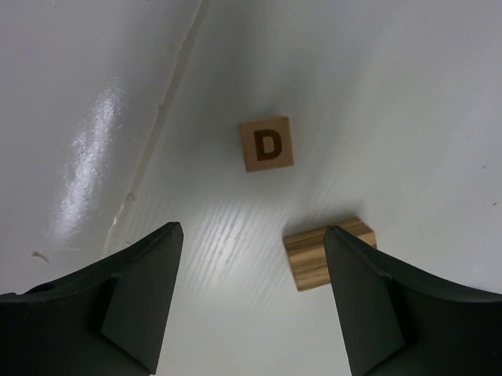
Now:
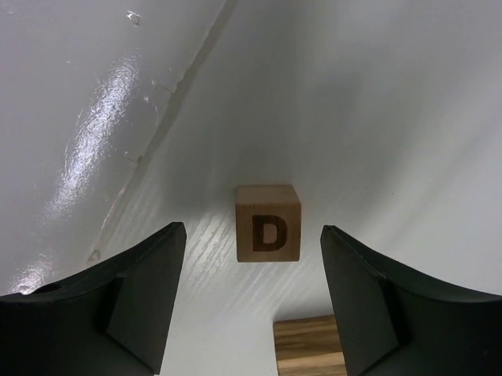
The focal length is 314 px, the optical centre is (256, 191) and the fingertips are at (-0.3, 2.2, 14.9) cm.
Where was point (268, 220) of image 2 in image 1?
[266, 134]
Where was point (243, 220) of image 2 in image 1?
[247, 136]
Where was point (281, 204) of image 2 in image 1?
[274, 119]
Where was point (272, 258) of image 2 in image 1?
[272, 165]
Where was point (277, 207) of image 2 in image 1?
[271, 122]
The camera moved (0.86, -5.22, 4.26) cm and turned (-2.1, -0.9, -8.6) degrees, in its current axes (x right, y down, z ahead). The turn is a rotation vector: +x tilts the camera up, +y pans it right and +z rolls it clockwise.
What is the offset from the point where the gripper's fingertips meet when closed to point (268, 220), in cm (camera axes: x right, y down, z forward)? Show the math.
Same point in image 1: (266, 134)
Lens distortion: small
Corrected for the turn = (266, 134) rotated by (2.1, 0.9, 8.6) degrees = (280, 125)
Shift in y = 125 − 220 = -95 px
Pixels from centre = 125 − 191 = -66 px
Depth = (focal length × move down − pixels from centre × move ahead) ÷ shift = (314 × (-5.22) − (-66) × 4.26) ÷ (-95) = (-1639.08 − (-281.16)) ÷ (-95) = -1357.92 ÷ (-95) = 14.3 cm
Right of the camera = (x − centre x) × depth ÷ focal length = (268 − 256) × 14.3 ÷ 314 = 0.5 cm
Down from the camera = (y − centre y) × depth ÷ focal length = (220 − 191) × 14.3 ÷ 314 = 1.3 cm
From the fingertips = (right, down, depth) − fingertips = (0.5, 1.3, 14.3) − (-0.3, 2.2, 14.9) = (0.8, -0.9, -0.6) cm
Would closing now pinch that exact spot? yes
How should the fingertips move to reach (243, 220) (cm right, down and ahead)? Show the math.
Same point in image 1: (247, 136)
Lens distortion: small
Corrected for the turn = (247, 136) rotated by (2.1, 0.9, 8.6) degrees = (261, 124)
Shift in y = 124 − 220 = -96 px
Pixels from centre = 124 − 191 = -67 px
Depth = (focal length × move down − pixels from centre × move ahead) ÷ shift = (314 × (-5.22) − (-67) × 4.26) ÷ (-96) = (-1639.08 − (-285.42)) ÷ (-96) = -1353.66 ÷ (-96) = 14.1 cm
Right of the camera = (x − centre x) × depth ÷ focal length = (243 − 256) × 14.1 ÷ 314 = -0.6 cm
Down from the camera = (y − centre y) × depth ÷ focal length = (220 − 191) × 14.1 ÷ 314 = 1.3 cm
From the fingertips = (right, down, depth) − fingertips = (-0.6, 1.3, 14.1) − (-0.3, 2.2, 14.9) = (-0.3, -0.9, -0.8) cm
Would closing now pinch that exact spot? maybe
